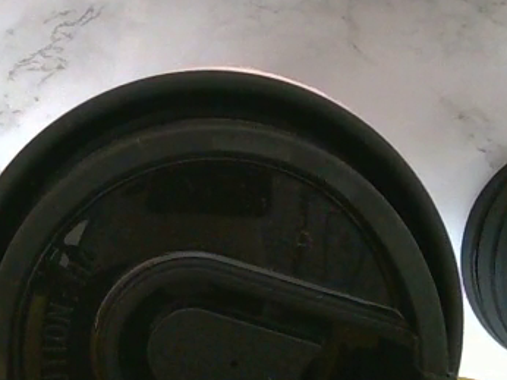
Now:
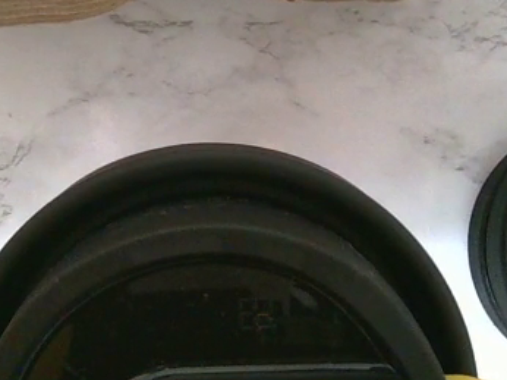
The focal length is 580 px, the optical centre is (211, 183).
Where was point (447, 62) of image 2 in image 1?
[503, 49]
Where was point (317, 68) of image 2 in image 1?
[383, 18]
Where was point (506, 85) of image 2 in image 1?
out of view
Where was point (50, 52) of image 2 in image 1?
out of view
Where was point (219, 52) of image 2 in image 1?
out of view
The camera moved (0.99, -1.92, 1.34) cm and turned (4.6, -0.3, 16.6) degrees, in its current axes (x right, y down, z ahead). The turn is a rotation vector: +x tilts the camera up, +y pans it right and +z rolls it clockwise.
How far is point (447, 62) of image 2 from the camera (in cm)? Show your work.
Same point in image 1: (503, 49)
Lens distortion: small
Corrected for the turn = (503, 49) rotated by (-4.6, 0.3, -16.6) degrees = (458, 20)
Parallax in y = 20 - 62 = -42 px
Pixels from centre = 20 - 183 = -163 px
Depth = (focal length * move down - pixels from centre * move ahead) / parallax = (580 * (-1.92) - (-163) * 1.34) / (-42) = (-1113.6 - (-218.42)) / (-42) = -895.18 / (-42) = 21.3 cm
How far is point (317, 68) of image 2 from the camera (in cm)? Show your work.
Same point in image 1: (383, 18)
Lens distortion: small
Corrected for the turn = (383, 18) rotated by (-4.6, 0.3, -16.6) degrees = (336, 25)
Parallax in y = 25 - 68 = -43 px
Pixels from centre = 25 - 183 = -158 px
Depth = (focal length * move down - pixels from centre * move ahead) / parallax = (580 * (-1.92) - (-158) * 1.34) / (-43) = (-1113.6 - (-211.72)) / (-43) = -901.88 / (-43) = 21.0 cm
